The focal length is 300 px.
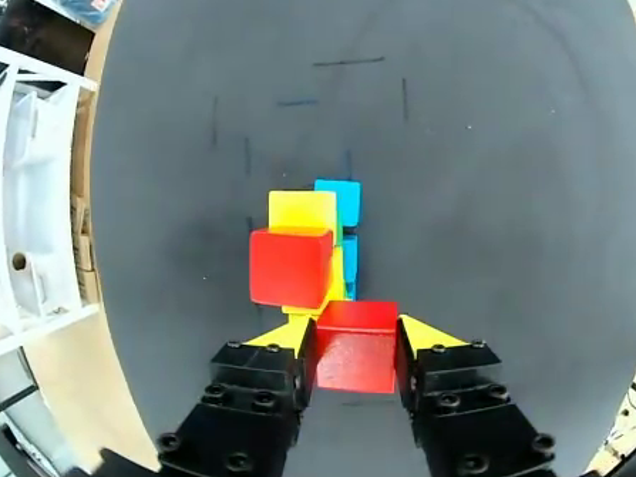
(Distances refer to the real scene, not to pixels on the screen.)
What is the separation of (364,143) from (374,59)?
0.07 metres

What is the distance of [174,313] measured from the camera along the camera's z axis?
27.2 centimetres

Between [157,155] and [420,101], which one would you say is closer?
[420,101]

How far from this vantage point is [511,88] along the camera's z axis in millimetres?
190

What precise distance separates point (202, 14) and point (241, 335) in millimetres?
317

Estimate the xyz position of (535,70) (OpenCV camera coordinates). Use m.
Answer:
(0.191, -0.146, 0.182)

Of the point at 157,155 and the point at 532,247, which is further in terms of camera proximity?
the point at 157,155

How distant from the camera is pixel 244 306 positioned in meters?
0.26

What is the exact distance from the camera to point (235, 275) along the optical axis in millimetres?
253

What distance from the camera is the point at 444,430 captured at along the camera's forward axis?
4.9 centimetres

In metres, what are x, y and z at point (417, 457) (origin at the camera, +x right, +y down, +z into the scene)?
(0.099, 0.248, 0.253)

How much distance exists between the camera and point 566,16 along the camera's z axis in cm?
16.0

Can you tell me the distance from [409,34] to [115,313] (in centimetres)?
42.1

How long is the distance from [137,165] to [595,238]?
45.5 centimetres

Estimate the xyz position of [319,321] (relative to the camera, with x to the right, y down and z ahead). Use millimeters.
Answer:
(0, 31, 111)

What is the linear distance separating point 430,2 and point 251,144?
20.6cm

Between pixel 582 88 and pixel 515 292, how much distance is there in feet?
0.69

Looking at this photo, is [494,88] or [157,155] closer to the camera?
[494,88]

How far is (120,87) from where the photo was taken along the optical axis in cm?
25.3

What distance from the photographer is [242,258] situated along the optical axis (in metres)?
0.25

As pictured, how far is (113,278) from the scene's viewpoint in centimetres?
28.3
